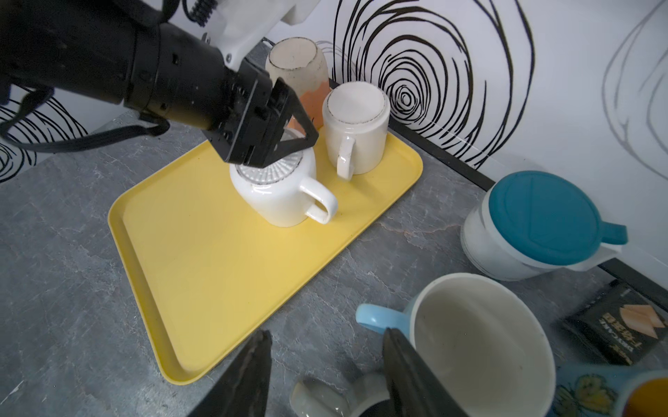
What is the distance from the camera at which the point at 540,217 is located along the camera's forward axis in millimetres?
201

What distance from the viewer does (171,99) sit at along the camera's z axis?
14.9cm

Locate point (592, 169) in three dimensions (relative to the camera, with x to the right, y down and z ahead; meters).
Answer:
(0.283, -0.038, 0.248)

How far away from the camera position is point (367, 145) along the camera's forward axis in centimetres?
28.4

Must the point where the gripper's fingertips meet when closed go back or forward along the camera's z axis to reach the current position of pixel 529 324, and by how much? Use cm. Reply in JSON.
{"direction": "forward", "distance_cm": 5.3}

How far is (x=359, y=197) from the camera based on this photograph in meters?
0.313

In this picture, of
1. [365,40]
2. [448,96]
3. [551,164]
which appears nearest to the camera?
[551,164]

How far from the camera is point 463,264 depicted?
267 millimetres

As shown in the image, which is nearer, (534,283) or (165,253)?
(534,283)

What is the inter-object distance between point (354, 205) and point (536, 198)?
0.181 metres

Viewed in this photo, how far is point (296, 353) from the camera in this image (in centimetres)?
24.3

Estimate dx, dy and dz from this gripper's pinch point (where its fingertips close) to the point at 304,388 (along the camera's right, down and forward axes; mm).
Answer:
(-14, 64, 63)

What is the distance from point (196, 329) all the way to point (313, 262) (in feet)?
0.478

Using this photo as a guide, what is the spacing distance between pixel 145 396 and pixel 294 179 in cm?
25.7

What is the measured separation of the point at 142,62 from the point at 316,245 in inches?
8.61

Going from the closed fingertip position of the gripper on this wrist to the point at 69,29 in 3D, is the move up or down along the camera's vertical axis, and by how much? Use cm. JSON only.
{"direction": "up", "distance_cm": 12.8}

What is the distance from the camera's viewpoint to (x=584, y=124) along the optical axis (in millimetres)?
233

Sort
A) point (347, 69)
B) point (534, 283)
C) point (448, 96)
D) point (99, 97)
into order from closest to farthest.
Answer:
point (99, 97), point (534, 283), point (448, 96), point (347, 69)

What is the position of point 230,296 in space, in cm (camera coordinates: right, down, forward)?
(-11.1, 9.7, 27.2)

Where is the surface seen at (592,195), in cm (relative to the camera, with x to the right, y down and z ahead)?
(29.7, -1.3, 26.1)

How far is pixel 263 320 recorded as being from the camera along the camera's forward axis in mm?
246

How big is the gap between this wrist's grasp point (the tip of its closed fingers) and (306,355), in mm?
175

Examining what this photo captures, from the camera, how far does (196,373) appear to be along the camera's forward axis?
0.783 feet

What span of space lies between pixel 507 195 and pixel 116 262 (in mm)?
458

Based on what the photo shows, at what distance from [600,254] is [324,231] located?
0.262 metres

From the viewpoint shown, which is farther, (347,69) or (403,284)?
(347,69)
